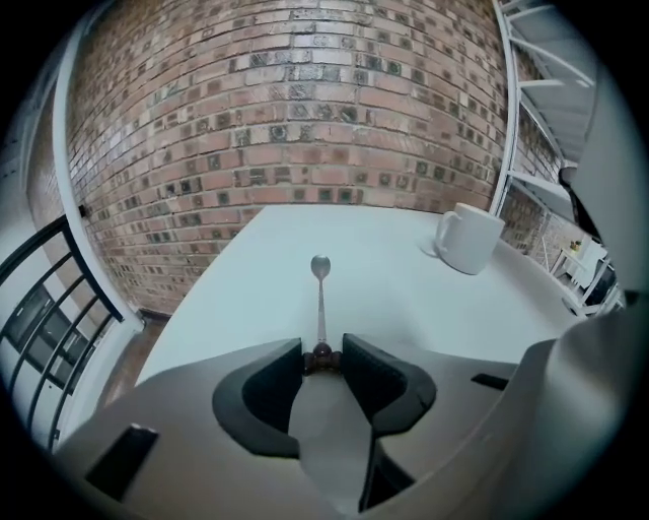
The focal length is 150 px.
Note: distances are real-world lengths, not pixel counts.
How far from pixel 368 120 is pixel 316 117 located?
147 millimetres

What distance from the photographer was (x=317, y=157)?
0.398 metres

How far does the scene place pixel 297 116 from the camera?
330mm

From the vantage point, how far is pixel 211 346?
0.324 feet

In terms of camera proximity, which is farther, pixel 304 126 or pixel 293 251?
pixel 304 126

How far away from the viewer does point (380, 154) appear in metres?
0.398

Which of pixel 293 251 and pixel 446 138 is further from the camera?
pixel 446 138

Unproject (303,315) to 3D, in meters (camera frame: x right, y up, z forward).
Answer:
(-0.020, -0.053, 0.135)

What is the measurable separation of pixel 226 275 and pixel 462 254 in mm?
328

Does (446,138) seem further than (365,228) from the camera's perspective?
Yes

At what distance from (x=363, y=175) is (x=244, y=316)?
474 mm

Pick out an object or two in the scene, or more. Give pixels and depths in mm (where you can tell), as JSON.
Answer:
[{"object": "cup", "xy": [469, 237]}, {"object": "white table", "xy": [406, 305], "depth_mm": 148}, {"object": "spoon", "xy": [320, 305]}]

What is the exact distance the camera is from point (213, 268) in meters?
0.181

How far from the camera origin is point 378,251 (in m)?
0.238

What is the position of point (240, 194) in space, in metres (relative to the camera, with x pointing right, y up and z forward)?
(-0.272, 0.204, 0.437)

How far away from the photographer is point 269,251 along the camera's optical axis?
224mm

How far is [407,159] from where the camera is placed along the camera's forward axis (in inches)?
15.95

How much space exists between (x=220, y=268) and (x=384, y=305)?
208mm
